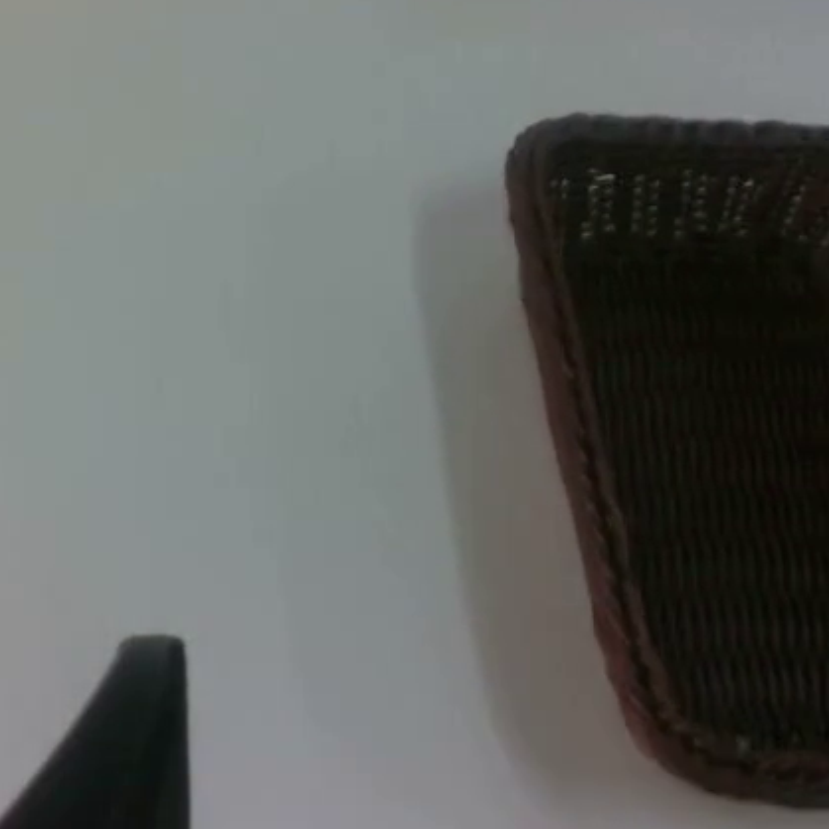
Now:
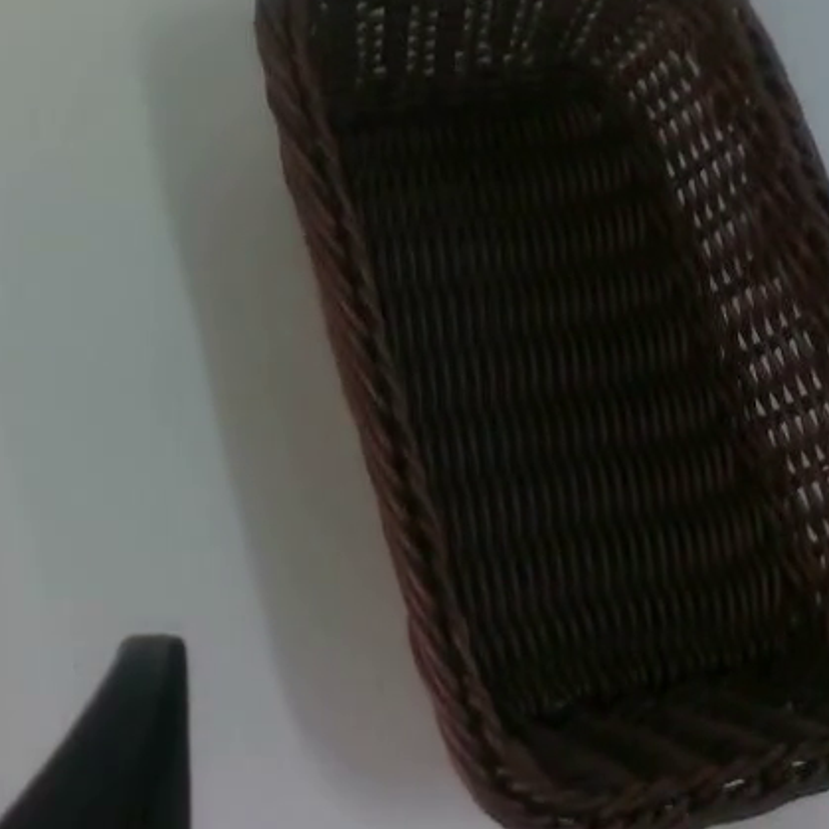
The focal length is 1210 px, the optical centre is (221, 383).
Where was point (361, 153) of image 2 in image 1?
[588, 288]
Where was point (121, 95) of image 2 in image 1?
[394, 235]
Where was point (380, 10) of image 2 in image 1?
[610, 176]
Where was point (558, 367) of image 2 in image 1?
[756, 467]
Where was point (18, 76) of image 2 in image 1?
[316, 214]
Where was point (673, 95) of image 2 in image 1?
out of view
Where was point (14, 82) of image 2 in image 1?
[313, 218]
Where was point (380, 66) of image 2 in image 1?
[609, 224]
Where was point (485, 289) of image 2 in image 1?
[691, 400]
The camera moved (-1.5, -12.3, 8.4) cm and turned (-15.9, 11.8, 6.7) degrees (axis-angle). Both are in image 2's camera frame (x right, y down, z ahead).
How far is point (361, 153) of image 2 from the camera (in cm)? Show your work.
Same point in image 1: (588, 288)
Lens distortion: small
Corrected for the turn = (588, 288) rotated by (15.9, -11.8, -6.7) degrees = (309, -86)
Disparity in y = -86 − 153 = -239 px
Pixels from centre = -86 − 383 = -469 px
Depth = (focal length × move down − pixels from centre × move ahead) / disparity = (1210 × (-12.3) − (-469) × 8.4) / (-239) = (-14883 − (-3939.6)) / (-239) = -10943.4 / (-239) = 45.8 cm
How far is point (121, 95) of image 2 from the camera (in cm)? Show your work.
Same point in image 1: (394, 235)
Lens distortion: small
Corrected for the turn = (394, 235) rotated by (15.9, -11.8, -6.7) degrees = (106, -132)
Disparity in y = -132 − 95 = -227 px
Pixels from centre = -132 − 383 = -515 px
Depth = (focal length × move down − pixels from centre × move ahead) / disparity = (1210 × (-12.3) − (-515) × 8.4) / (-227) = (-14883 − (-4326)) / (-227) = -10557 / (-227) = 46.5 cm
